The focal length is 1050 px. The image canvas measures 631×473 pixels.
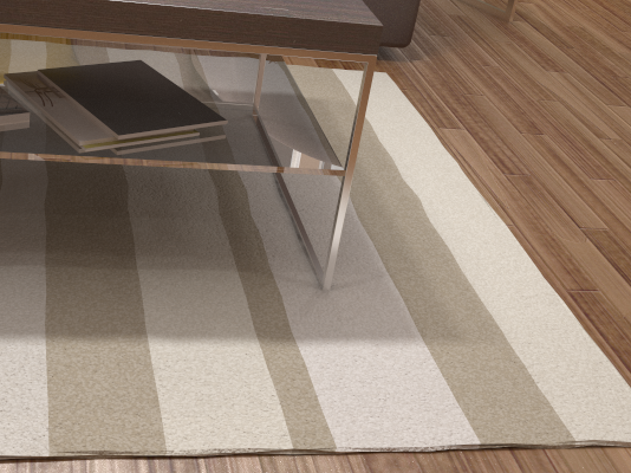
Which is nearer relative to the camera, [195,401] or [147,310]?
[195,401]

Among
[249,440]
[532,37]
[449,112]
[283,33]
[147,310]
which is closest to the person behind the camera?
[249,440]

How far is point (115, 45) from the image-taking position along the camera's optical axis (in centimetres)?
236

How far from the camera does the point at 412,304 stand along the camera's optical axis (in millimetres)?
2094

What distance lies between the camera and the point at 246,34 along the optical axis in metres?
1.78

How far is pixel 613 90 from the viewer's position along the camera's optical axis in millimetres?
3572

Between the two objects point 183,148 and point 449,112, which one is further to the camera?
point 449,112

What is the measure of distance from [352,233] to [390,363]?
477 mm

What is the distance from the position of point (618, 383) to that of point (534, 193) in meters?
0.83

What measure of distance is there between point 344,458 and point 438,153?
1.31 m

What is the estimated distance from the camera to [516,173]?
280cm

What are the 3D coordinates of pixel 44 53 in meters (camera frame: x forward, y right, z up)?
(2.24, -0.58, 0.39)

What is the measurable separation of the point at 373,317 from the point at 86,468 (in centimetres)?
69

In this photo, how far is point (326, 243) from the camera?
2.27 m

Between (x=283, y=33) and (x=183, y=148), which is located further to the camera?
(x=183, y=148)

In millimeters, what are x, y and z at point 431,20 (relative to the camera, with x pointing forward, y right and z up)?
(3959, 441, 817)

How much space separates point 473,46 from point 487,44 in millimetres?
83

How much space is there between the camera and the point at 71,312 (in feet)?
6.16

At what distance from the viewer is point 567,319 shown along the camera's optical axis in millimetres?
2147

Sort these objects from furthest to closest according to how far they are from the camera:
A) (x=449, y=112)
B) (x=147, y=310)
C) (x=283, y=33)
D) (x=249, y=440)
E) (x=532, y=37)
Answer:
(x=532, y=37) > (x=449, y=112) > (x=147, y=310) > (x=283, y=33) > (x=249, y=440)

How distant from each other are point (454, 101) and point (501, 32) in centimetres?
89

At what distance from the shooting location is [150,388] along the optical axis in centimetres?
172

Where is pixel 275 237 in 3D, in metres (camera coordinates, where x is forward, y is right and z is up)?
(2.25, -0.08, 0.00)
